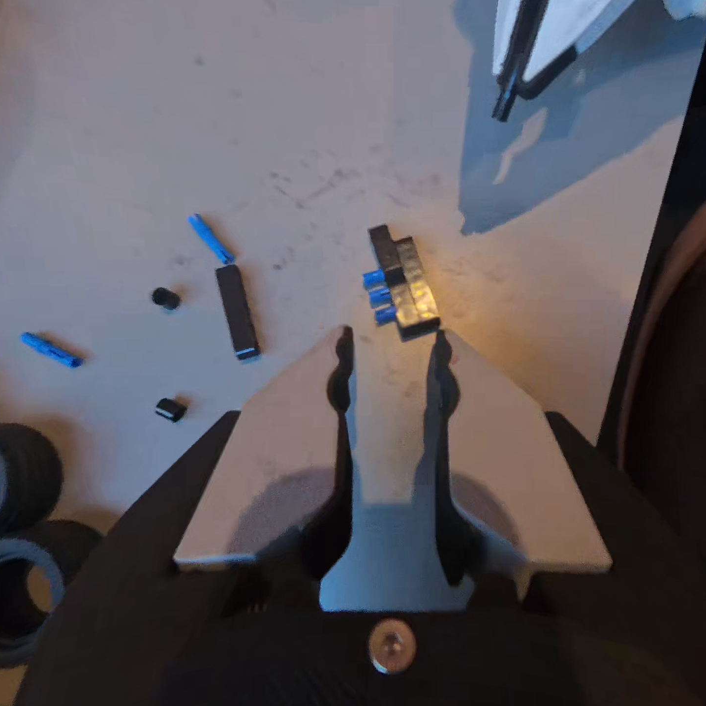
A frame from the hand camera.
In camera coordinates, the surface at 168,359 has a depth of 0.173 metres.
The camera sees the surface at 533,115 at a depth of 0.168 metres.
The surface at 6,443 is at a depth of 0.156 metres.
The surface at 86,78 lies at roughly 0.198 metres from the camera.
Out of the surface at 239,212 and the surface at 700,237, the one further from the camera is the surface at 700,237.
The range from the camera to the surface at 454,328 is 0.159 metres.
